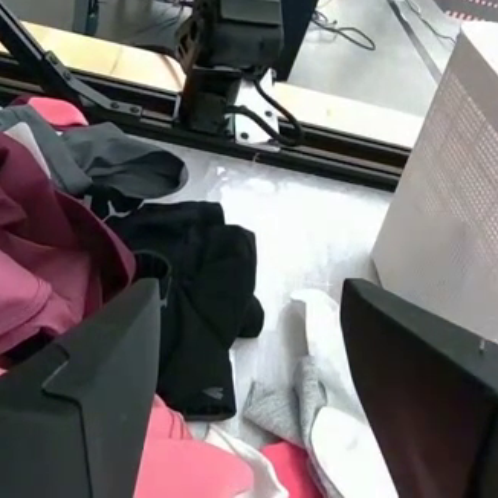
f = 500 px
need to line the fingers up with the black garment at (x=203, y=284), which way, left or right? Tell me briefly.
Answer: The answer is left.
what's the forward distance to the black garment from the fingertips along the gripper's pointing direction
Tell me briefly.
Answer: 8.6 inches from the fingertips.
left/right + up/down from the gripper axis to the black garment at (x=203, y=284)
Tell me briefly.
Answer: Move 0.4 inches to the left and 4.3 inches down.
